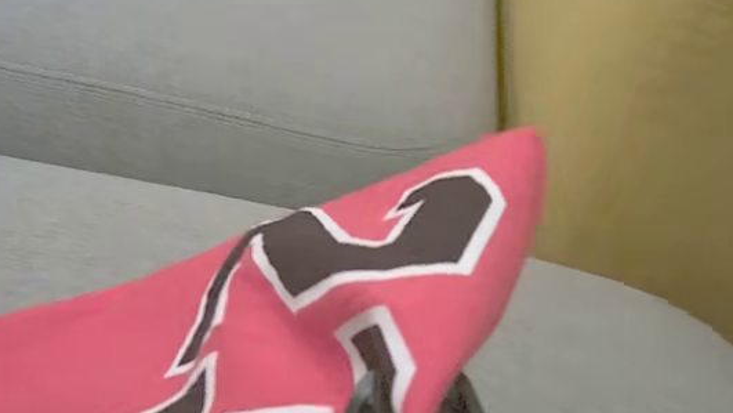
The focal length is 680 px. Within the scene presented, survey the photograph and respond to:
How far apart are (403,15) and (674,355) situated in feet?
1.158

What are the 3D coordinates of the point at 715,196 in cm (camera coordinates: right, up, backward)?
(21.3, 0.6, -41.3)

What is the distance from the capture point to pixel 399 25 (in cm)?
57.6

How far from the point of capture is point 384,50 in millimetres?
542

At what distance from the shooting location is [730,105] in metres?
0.380

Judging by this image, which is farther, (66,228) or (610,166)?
(610,166)

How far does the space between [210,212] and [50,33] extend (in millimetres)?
192

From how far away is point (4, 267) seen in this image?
11.54 inches

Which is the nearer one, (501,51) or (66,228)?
(66,228)

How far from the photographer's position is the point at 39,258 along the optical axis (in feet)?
0.991

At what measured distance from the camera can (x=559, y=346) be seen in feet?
1.105

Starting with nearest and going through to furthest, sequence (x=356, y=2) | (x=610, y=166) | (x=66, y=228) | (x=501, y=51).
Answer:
(x=66, y=228) → (x=610, y=166) → (x=356, y=2) → (x=501, y=51)

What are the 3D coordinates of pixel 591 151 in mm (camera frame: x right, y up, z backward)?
(142, 34, -435)

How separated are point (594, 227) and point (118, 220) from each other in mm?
293

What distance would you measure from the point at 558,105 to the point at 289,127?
17.8 centimetres

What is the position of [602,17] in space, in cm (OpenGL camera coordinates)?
(14.2, 11.2, -42.9)

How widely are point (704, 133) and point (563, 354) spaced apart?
0.160 metres

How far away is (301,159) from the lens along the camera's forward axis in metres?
0.463

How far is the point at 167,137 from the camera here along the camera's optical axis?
455 millimetres

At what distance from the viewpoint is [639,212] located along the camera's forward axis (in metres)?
0.431

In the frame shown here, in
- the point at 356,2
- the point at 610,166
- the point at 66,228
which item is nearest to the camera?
the point at 66,228

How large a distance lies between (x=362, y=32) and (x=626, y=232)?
9.78 inches
